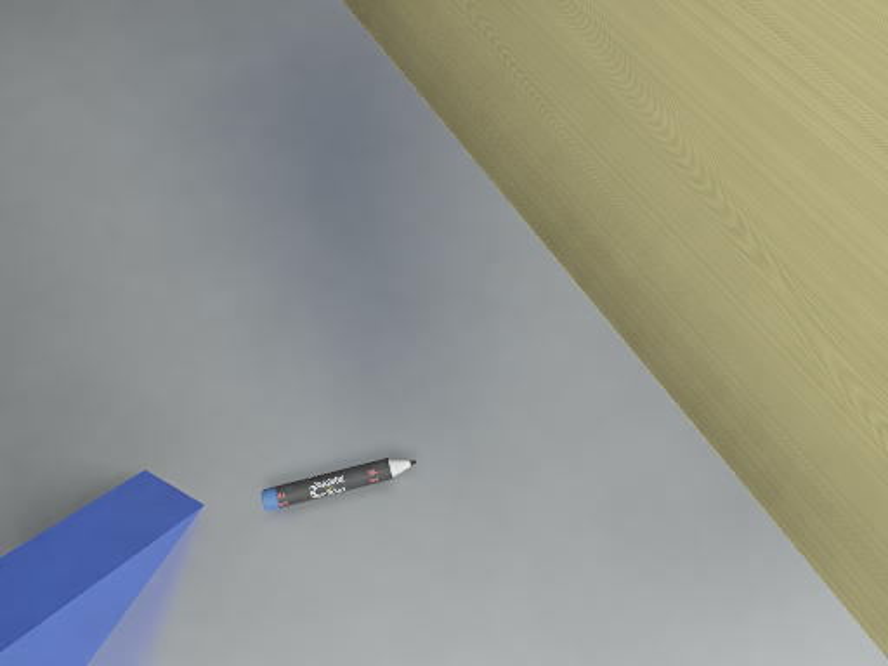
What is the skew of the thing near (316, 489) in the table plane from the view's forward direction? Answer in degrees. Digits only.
81
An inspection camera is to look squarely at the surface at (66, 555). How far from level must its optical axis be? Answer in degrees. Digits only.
54
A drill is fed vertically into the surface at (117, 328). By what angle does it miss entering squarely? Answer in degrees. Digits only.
0
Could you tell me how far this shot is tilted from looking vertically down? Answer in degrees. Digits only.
31
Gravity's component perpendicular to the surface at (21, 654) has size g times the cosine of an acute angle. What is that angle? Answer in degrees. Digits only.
90
